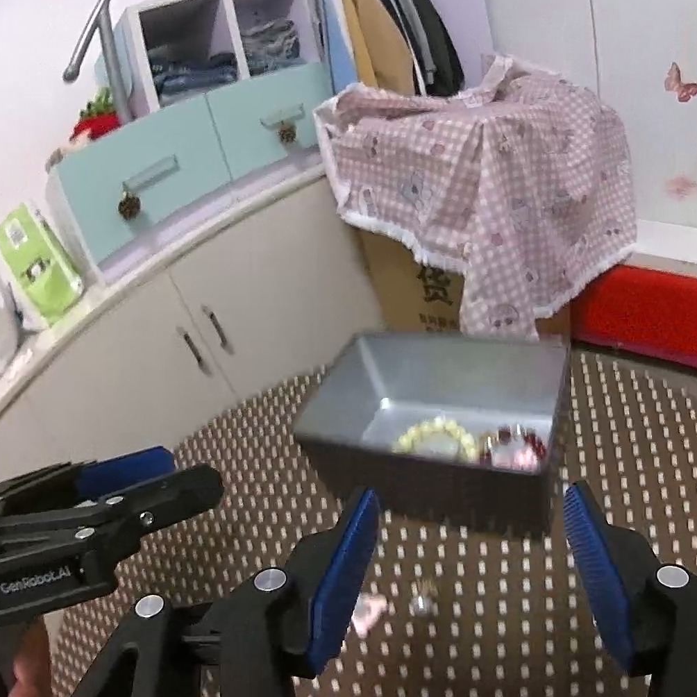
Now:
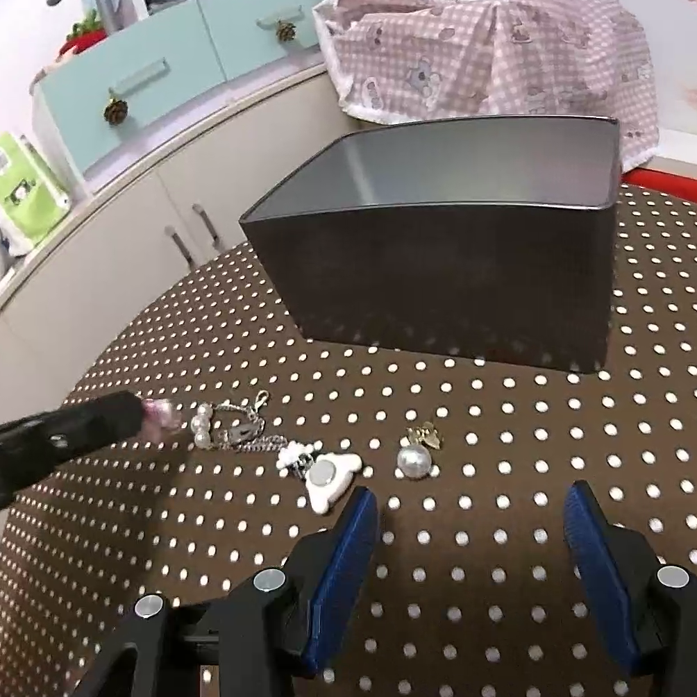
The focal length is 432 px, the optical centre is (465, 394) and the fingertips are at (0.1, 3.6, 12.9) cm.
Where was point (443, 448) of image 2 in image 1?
[440, 597]
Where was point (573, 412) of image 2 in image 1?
[525, 571]
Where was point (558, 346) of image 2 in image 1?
[519, 519]
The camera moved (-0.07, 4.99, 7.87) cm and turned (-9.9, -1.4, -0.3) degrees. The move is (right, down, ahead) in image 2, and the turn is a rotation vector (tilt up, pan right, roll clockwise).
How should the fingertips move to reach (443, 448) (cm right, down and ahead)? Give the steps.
Same point in image 1: (440, 597)
Lens distortion: too large to triangulate
Depth by eye ~ 14.8 cm
Right of the camera = (x - centre x) * depth / focal length = (443 - 465) * 14.8 / 432 = -0.8 cm
Down from the camera = (y - centre y) * depth / focal length = (448 - 394) * 14.8 / 432 = 1.9 cm
Offset = (right, down, depth) - fingertips = (-0.8, 1.9, 14.8) - (0.1, 3.6, 12.9) = (-0.9, -1.7, 1.9) cm
If I closed now, would that point be between the fingertips? no
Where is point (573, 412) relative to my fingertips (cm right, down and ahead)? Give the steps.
Same point in image 1: (525, 571)
Lens distortion: too large to triangulate
Depth by eye ~ 14.8 cm
Right of the camera = (x - centre x) * depth / focal length = (573 - 465) * 14.8 / 432 = 3.7 cm
Down from the camera = (y - centre y) * depth / focal length = (412 - 394) * 14.8 / 432 = 0.6 cm
Offset = (right, down, depth) - fingertips = (3.7, 0.6, 14.8) - (0.1, 3.6, 12.9) = (3.6, -3.0, 1.9) cm
If I closed now, would that point be between the fingertips? no
